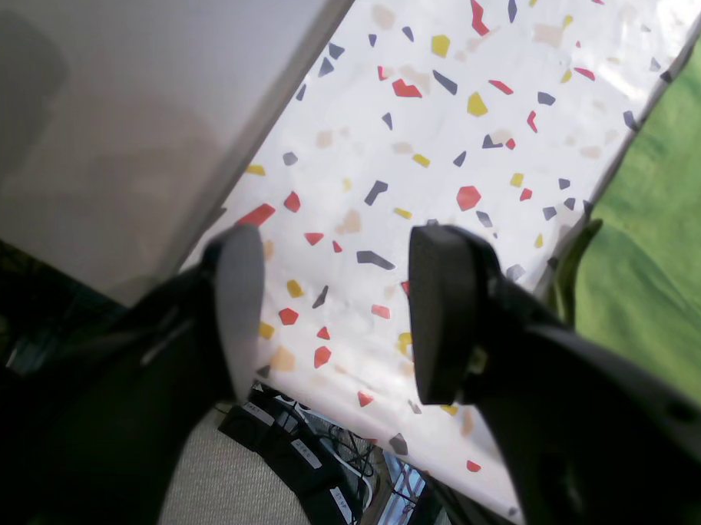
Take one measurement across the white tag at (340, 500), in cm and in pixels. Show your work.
Actual size ~ 8.4 cm
Endpoints: (333, 487), (351, 521)
Size in pixels = sqrt((351 - 333)**2 + (521 - 487)**2) = 38 px
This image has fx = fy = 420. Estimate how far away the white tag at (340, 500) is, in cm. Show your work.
Depth = focal length * actual size / size in pixels = 420 * 8.4 / 38 = 92.8 cm
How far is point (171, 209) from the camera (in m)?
0.202
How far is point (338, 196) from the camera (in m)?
0.211
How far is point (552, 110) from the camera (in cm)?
23.2
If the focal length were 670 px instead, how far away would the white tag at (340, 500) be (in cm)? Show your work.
Depth = focal length * actual size / size in pixels = 670 * 8.4 / 38 = 148.1 cm
